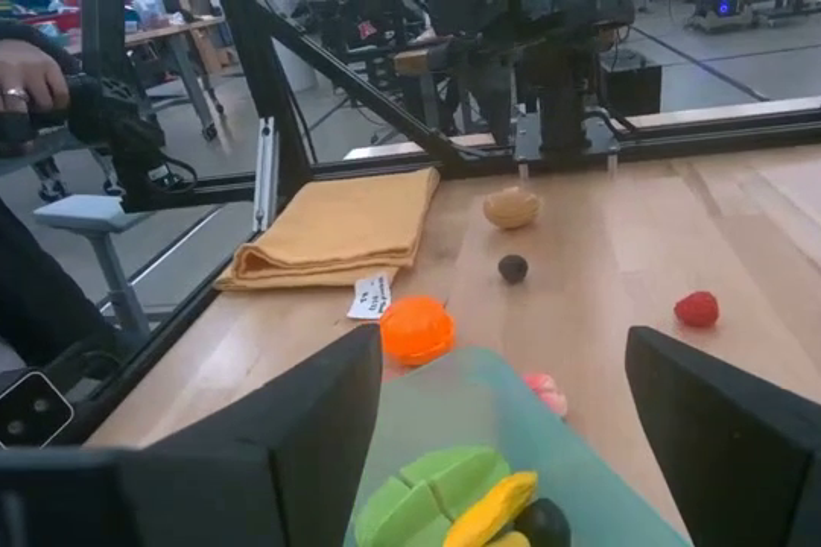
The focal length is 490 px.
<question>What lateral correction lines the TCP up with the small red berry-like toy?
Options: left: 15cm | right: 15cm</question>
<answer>right: 15cm</answer>
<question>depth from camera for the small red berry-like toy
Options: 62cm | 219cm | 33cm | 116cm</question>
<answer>33cm</answer>
